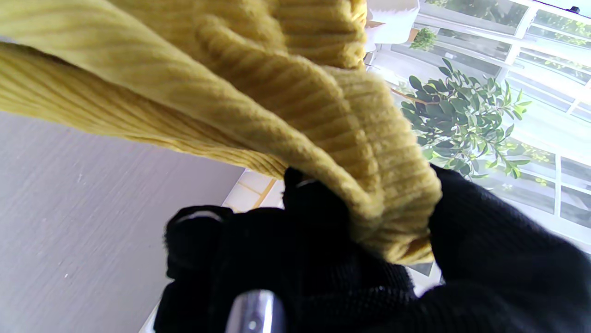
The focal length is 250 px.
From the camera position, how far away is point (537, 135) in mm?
531

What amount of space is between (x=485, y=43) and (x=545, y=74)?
0.501 feet

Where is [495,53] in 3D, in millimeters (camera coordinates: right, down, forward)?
(480, -272, 617)

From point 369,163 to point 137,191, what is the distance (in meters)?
0.344

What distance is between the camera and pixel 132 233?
345 mm

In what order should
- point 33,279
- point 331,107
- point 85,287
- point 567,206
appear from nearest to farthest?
point 331,107
point 33,279
point 85,287
point 567,206

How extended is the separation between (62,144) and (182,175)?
6.80 inches

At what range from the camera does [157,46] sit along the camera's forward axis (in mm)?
56

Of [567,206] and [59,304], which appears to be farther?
[567,206]

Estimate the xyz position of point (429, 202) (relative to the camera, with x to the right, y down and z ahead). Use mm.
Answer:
(36, 11, 71)

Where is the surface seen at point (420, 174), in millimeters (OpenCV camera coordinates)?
(32, 3, 68)

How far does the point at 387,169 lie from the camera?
0.215 feet

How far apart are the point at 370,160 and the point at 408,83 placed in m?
0.624

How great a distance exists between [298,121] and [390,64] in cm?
65.8

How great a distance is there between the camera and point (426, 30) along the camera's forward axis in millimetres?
668

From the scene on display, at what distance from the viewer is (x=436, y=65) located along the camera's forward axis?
61.9cm

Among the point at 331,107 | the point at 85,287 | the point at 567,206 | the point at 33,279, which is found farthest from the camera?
the point at 567,206

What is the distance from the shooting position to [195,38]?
6.7cm

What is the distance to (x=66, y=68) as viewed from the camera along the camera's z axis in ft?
0.209

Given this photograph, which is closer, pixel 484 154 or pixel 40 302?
pixel 40 302

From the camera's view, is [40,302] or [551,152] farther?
[551,152]

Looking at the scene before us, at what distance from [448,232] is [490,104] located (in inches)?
25.60

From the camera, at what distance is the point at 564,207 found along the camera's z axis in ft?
1.539
